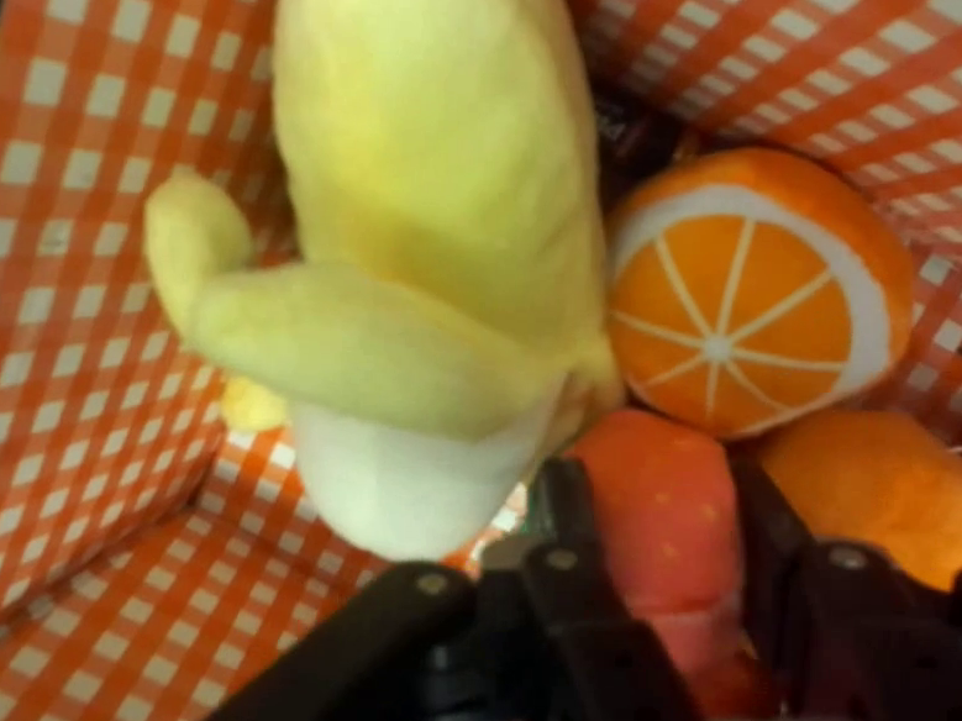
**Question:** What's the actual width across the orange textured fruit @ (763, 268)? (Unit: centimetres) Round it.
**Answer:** Width-wise, the orange textured fruit @ (763, 268) comes in at 5cm.

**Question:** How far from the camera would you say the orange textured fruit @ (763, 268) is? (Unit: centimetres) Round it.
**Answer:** In this image, the depth of the orange textured fruit @ (763, 268) is roughly 15cm.

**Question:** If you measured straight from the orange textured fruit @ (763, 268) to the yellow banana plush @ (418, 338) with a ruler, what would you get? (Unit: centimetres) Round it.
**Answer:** Measured point to point, the orange textured fruit @ (763, 268) and the yellow banana plush @ (418, 338) are 6cm apart.

